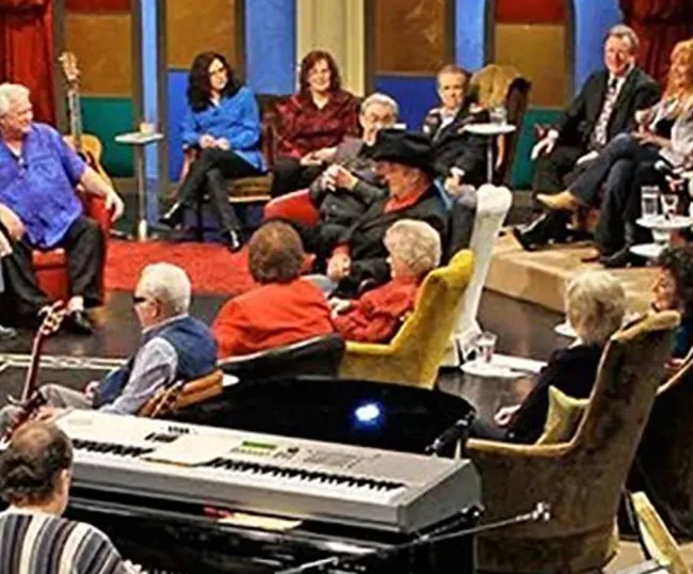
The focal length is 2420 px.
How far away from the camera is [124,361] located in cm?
1011

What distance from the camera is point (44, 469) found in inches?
199

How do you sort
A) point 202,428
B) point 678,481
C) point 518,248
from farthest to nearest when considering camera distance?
point 518,248, point 678,481, point 202,428

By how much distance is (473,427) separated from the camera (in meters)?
7.08

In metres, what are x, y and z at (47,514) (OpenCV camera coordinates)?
(-0.63, 0.48, 5.07)

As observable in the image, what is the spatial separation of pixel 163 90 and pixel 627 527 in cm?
728

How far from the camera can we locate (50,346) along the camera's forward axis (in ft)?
34.3

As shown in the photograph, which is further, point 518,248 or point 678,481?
point 518,248

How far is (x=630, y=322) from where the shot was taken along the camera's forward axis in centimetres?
715

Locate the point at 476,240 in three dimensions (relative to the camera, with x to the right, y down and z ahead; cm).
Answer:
(55, -20, 1029)

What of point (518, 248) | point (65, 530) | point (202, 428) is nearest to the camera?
point (65, 530)

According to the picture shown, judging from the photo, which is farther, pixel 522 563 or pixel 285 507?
pixel 522 563

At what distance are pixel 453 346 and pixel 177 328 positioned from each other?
3147 mm

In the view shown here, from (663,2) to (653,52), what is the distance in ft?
0.94

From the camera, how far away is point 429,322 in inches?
323

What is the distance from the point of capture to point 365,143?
1151 centimetres

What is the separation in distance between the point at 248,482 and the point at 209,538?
0.16m

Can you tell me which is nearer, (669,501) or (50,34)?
(669,501)

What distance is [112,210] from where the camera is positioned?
37.5 feet

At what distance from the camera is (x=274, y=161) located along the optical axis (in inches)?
498

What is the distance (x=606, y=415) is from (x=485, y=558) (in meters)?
0.53

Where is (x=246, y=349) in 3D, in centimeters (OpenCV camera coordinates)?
(-32, 20, 783)

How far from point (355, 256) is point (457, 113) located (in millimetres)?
2607
